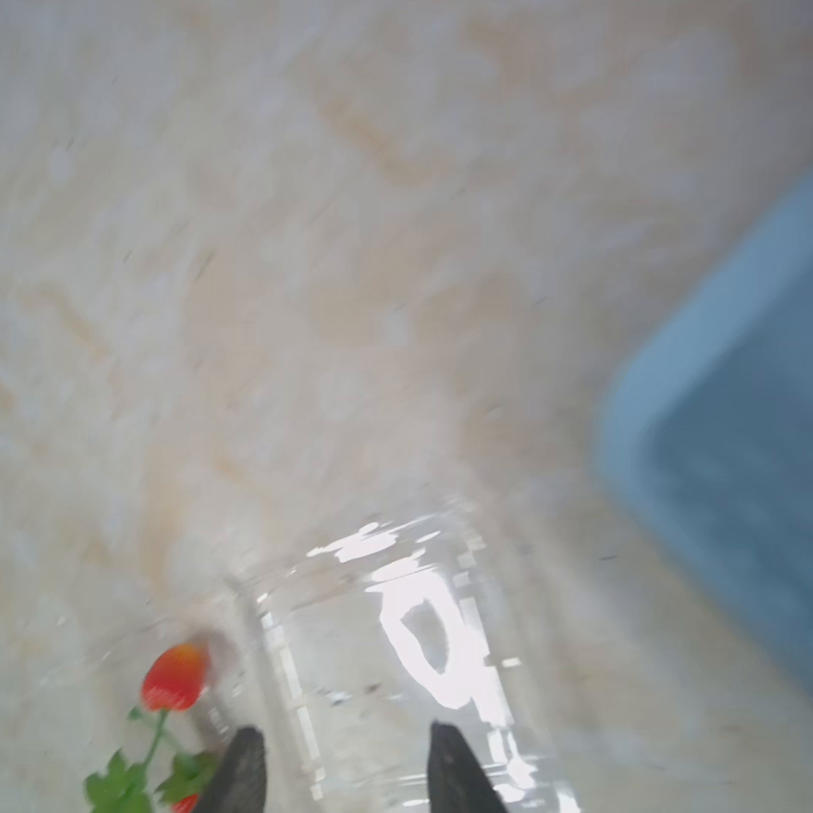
Width of the strawberry seen at column 176, row 674 please. (Unit: metres) Roughly is fine.
=> 0.02 metres.
please estimate depth for the strawberry seen at column 176, row 674
(Unit: metres) Roughly is fine.
=> 0.19 metres.
